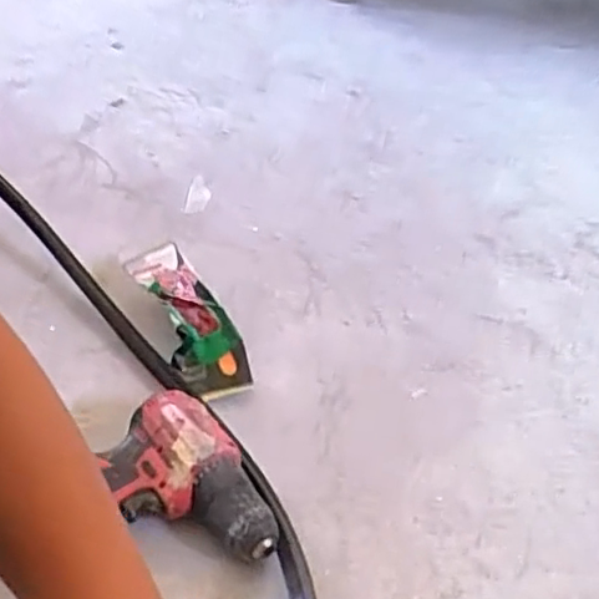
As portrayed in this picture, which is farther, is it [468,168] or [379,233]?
[468,168]

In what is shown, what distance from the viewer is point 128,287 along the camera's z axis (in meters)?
0.763

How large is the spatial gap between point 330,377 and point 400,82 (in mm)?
626

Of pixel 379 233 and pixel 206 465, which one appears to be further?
pixel 379 233

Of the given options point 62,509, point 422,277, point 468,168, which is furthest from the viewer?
point 468,168

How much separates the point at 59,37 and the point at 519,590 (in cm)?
116.8

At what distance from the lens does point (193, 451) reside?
550 millimetres

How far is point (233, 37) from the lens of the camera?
4.378ft

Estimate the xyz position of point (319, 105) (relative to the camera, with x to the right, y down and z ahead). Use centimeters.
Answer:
(2.5, -27.7, 112.6)

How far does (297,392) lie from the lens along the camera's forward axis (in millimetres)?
679

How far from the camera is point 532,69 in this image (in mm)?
1220

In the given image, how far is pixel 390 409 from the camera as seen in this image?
0.674 meters

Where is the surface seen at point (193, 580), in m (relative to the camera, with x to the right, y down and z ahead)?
(-0.074, 0.197, 0.530)

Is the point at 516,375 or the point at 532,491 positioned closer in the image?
the point at 532,491

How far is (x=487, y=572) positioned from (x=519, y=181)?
0.530 metres

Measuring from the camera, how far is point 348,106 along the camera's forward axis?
1.132m

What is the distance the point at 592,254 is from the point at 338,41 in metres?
0.583

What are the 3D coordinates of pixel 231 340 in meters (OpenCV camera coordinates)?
(-0.062, 0.037, 0.688)

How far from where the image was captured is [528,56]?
1.262 meters

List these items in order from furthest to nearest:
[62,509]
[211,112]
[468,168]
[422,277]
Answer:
[211,112], [468,168], [422,277], [62,509]

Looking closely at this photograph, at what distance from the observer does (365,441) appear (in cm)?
64.1

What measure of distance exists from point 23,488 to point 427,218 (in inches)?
25.65

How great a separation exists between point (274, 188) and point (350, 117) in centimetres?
23.4
